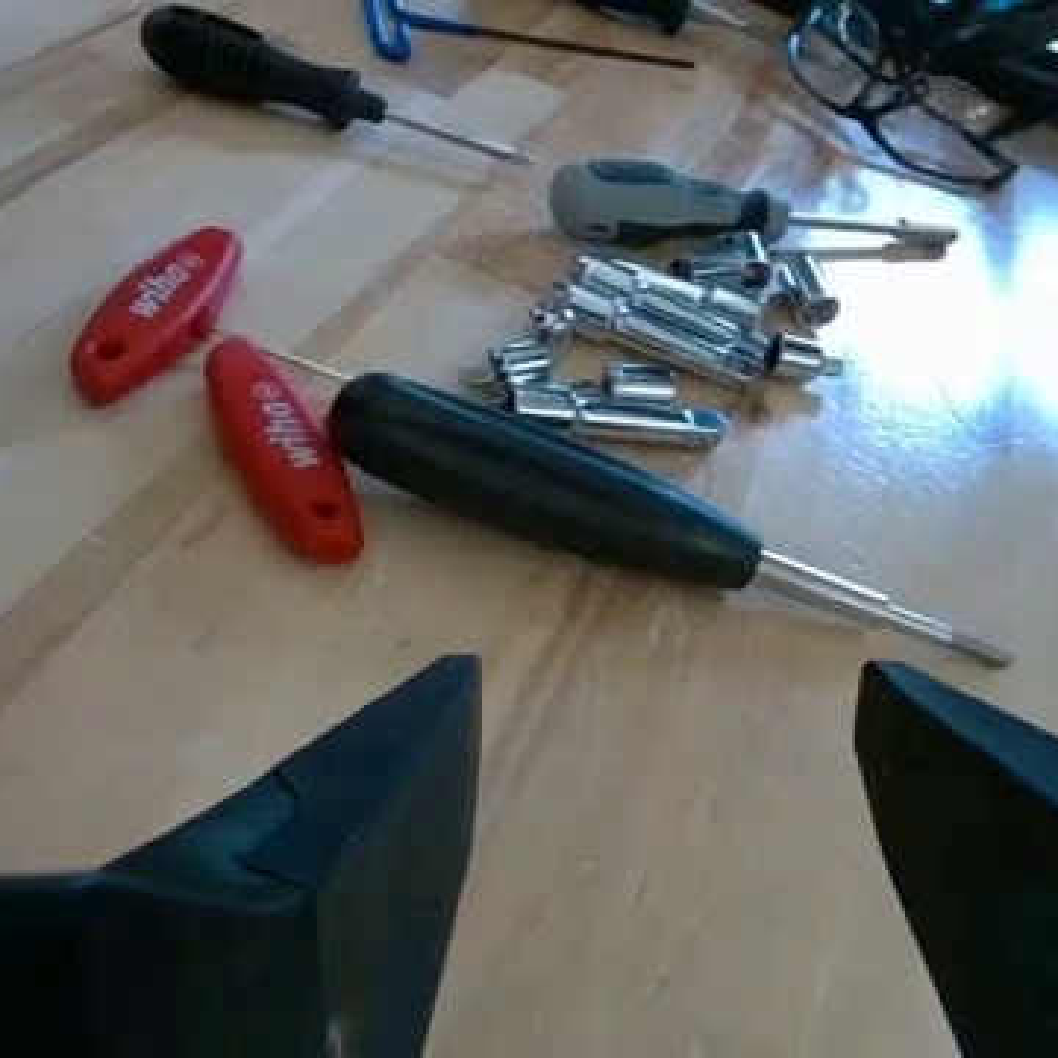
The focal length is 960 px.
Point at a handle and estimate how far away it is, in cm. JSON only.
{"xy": [451, 451], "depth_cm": 24.4}
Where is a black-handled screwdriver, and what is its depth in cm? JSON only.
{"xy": [210, 54], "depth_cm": 36.0}
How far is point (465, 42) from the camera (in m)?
0.46
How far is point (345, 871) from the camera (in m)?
0.06
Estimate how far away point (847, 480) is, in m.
0.31
